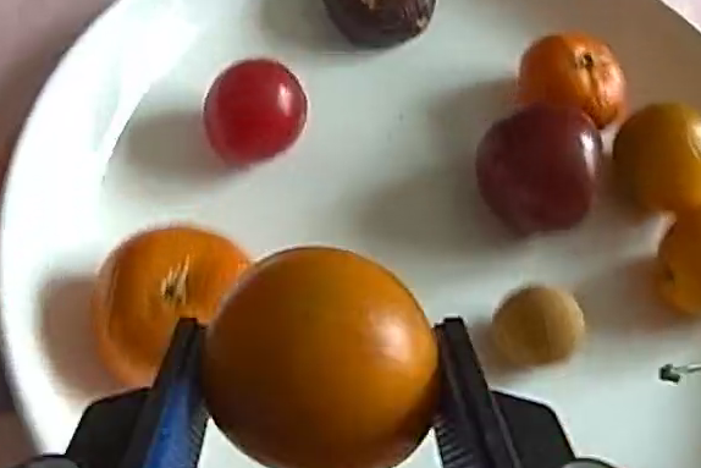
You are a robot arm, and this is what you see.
Q1. Should I advise someone starting from the red tomato at (255, 109) to search to the left in the image for the dark plum?
(A) no
(B) yes
A1. A

Q2. Which is horizontally closer to the image's left edge, the mandarin at (152, 304) or the dark plum?
(A) the mandarin
(B) the dark plum
A2. A

Q3. If the dark plum and the orange round fruit at (321, 358) were lined up directly in front of the lens without changing how far each is from it, which would stay fully visible, the orange round fruit at (321, 358) or the dark plum?
(A) the dark plum
(B) the orange round fruit
A3. B

Q4. Knock the orange round fruit at (321, 358) into the small tan fruit at (539, 328): which way does the small tan fruit at (539, 328) go on camera, right or left?
(A) left
(B) right
A4. B

Q5. Flicking between left and right images of a stereo camera here, which would appear to jump more: the orange round fruit at (321, 358) or the red tomato at (255, 109)?
(A) the orange round fruit
(B) the red tomato
A5. A

Q6. Poking the mandarin at (152, 304) so it drifts away from the small tan fruit at (539, 328): left or right side, as the camera sees it?
(A) right
(B) left
A6. A

